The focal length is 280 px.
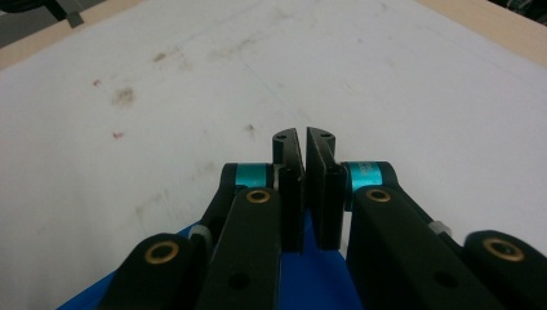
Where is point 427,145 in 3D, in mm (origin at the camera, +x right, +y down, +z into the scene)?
(125, -7, 226)

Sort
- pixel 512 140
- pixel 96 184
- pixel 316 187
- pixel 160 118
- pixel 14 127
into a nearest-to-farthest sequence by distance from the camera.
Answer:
pixel 316 187, pixel 512 140, pixel 96 184, pixel 160 118, pixel 14 127

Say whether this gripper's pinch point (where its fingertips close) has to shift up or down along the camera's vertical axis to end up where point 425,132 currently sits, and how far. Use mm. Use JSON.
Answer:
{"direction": "up", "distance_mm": 25}

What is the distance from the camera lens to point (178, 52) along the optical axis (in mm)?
339

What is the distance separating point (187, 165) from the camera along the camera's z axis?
9.86 inches

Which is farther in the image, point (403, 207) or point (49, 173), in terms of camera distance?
point (49, 173)

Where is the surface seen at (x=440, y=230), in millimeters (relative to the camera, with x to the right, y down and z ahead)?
(40, 18, 66)

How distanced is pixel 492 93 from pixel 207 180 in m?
0.259

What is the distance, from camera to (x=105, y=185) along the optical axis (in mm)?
253

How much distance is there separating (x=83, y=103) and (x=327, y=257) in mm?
309

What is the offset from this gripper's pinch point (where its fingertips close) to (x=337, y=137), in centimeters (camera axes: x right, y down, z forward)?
(4.7, -2.1, 13.1)

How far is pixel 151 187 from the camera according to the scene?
0.800 feet

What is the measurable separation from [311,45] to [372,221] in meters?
0.280

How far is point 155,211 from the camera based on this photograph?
0.760 ft

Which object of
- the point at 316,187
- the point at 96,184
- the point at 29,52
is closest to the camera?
the point at 316,187

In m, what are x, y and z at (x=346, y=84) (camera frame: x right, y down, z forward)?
(0.071, -0.068, 0.273)

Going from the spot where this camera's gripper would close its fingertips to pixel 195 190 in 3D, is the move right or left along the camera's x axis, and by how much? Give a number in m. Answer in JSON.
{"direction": "left", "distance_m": 0.074}

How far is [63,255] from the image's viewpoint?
0.734 ft

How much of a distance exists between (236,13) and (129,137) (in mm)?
210

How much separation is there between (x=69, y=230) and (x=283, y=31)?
29.4cm

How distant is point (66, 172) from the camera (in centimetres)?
26.8

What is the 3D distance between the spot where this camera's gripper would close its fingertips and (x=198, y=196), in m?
0.142

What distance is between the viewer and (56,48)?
0.385 m

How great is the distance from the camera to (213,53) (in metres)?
0.327

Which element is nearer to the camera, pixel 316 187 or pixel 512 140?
pixel 316 187

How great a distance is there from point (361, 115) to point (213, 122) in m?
0.139

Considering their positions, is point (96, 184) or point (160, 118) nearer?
point (96, 184)
